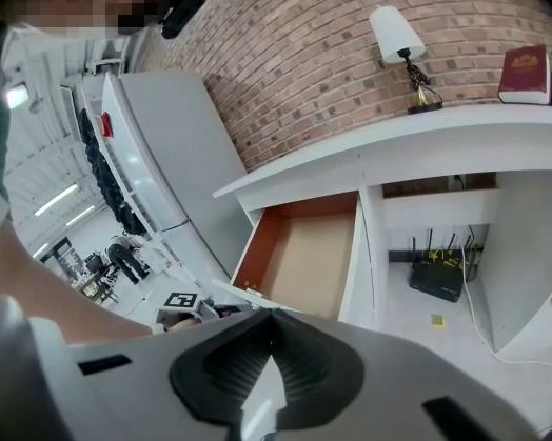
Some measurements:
Looking at this photo, what's the depth of pixel x=332, y=181, in mm?
277 millimeters
Looking at this photo, what's the depth of pixel x=146, y=217, in mm?
944 millimeters
Looking at this photo, what's the depth of pixel x=203, y=182, in mm?
747 millimeters
Looking at this photo, what's the depth of pixel x=398, y=253, in mm?
733 millimeters
Looking at this photo, what's the depth of pixel x=272, y=143, in mm?
871 millimeters
